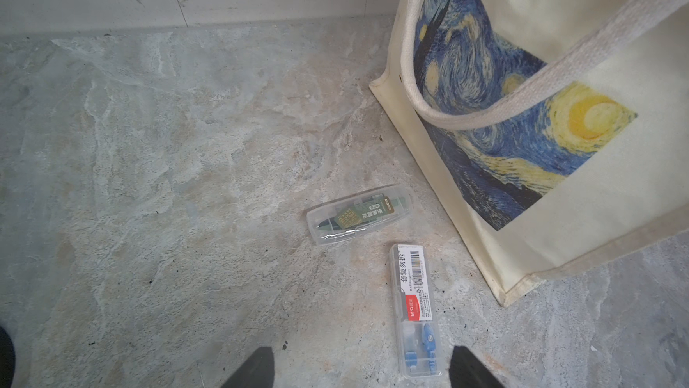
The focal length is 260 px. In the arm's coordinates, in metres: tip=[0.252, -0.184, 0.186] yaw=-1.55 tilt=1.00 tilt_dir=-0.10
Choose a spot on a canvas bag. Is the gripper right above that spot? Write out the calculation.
Canvas bag: at (638, 97)
Spot straight below the gripper: (331, 362)
Gap right in the picture ≈ 0.149 m
Gap up in the picture ≈ 0.116 m
Picture right, in the arm's axes = (cos(yaw), sin(yaw)) = (cos(-1.55), sin(-1.55)) = (0.021, -1.000)
Picture up, in the arm's axes = (-sin(yaw), cos(yaw)) = (1.000, 0.021)
Move = gap right × picture right + gap up × picture up = 0.149 × (0.021, -1.000) + 0.116 × (1.000, 0.021) = (0.119, -0.147) m
New position = tip + move = (0.252, -0.184) + (0.119, -0.147) = (0.371, -0.331) m
Distance to move = √(0.119² + (-0.147)²) = 0.189 m
Lined up (within 0.02 m)? 0.189 ≥ 0.02, so no
